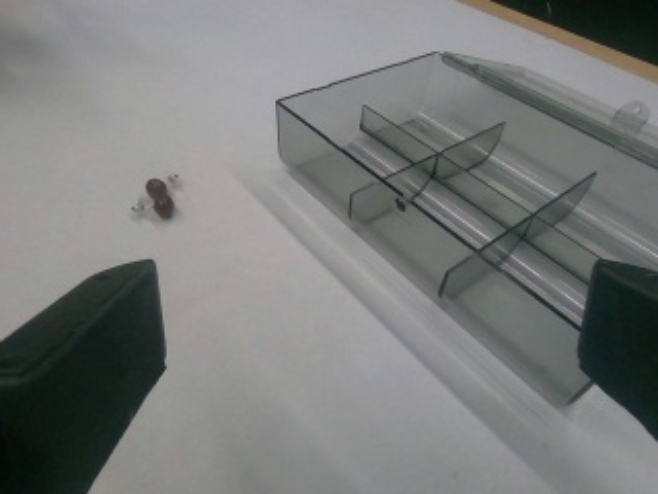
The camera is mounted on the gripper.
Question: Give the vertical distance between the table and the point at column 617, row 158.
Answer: It's 0.038 m up.

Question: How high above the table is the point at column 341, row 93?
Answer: Its height is 0.038 m.

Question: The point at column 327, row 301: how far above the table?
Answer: It's 0.000 m up.

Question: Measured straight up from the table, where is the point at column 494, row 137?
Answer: It's 0.019 m up.

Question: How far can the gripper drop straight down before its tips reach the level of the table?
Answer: I'd estimate 0.072 m.

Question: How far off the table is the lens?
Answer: The camera is at 0.156 m.

